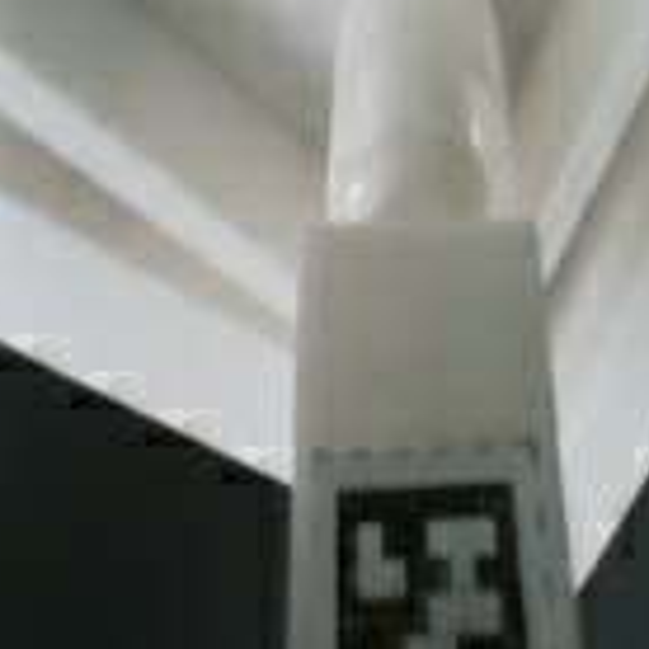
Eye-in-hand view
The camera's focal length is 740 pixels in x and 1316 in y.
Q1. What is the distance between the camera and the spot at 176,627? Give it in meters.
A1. around 0.22m

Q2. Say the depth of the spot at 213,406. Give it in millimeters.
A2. around 151mm

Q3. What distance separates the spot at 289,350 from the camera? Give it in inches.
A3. around 6in

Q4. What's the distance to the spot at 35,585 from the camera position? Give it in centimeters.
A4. around 22cm

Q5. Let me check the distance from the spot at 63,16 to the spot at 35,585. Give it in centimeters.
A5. around 11cm

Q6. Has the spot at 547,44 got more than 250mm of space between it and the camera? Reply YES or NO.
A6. NO

